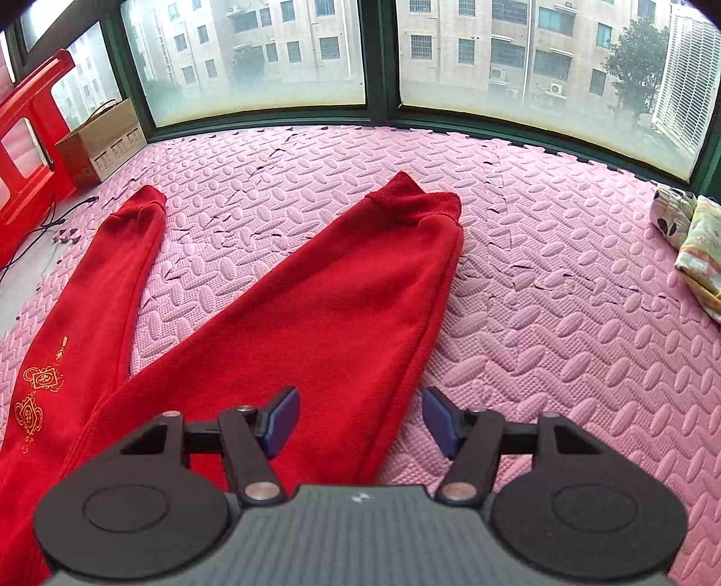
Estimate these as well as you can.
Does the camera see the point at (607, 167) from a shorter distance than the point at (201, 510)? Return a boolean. False
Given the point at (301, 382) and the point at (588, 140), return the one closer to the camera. The point at (301, 382).
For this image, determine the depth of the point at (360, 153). 39.8 cm.
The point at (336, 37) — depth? 41.3 cm.
